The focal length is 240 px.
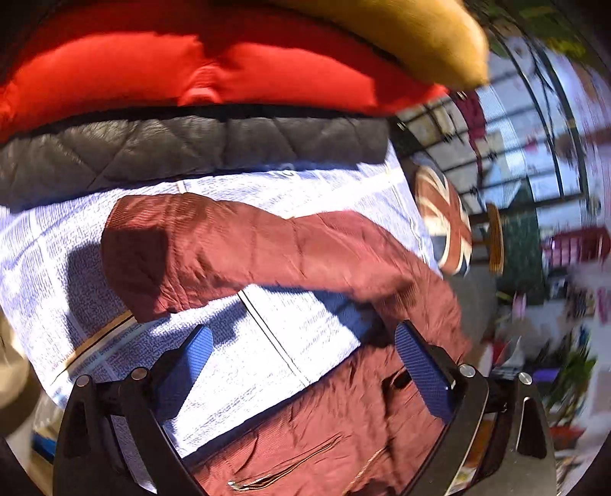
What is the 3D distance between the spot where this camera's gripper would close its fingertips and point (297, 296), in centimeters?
16.5

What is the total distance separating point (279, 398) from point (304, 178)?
29.7 cm

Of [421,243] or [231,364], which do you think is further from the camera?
[421,243]

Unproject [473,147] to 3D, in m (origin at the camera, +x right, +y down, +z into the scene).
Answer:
(1.086, -0.703, 1.098)

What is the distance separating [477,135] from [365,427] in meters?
1.689

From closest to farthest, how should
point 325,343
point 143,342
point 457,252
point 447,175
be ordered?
point 143,342 → point 325,343 → point 457,252 → point 447,175

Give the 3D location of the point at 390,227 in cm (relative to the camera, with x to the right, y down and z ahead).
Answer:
(15.7, -5.4, 40.8)

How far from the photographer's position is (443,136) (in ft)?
3.169

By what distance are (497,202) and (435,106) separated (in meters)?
0.793

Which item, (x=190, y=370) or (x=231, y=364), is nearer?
(x=190, y=370)

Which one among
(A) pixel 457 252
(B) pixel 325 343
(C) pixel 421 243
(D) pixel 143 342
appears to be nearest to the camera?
(D) pixel 143 342

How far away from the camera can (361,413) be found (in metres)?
0.310

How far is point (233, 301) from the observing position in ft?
0.817

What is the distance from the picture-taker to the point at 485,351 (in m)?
1.067

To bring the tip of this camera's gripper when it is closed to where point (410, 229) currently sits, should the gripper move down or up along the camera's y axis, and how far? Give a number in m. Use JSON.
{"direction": "up", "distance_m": 0.092}

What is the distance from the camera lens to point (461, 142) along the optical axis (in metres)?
1.033

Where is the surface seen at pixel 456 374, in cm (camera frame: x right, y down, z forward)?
(5.5, 4.3, 6.4)

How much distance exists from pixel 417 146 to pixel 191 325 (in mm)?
1310

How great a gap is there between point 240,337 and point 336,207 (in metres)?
0.224

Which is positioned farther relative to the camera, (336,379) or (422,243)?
(422,243)

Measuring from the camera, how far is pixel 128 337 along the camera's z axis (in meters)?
0.174

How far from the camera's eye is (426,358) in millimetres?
78

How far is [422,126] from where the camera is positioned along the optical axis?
97.6 cm

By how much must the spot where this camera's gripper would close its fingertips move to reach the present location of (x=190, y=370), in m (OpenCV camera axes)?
(-0.047, 0.012, -0.051)

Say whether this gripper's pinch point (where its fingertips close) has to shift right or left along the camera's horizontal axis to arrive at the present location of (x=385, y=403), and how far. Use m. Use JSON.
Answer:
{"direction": "right", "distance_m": 0.143}

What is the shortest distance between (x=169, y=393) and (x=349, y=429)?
0.343 metres

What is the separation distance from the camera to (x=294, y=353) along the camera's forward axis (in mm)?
280
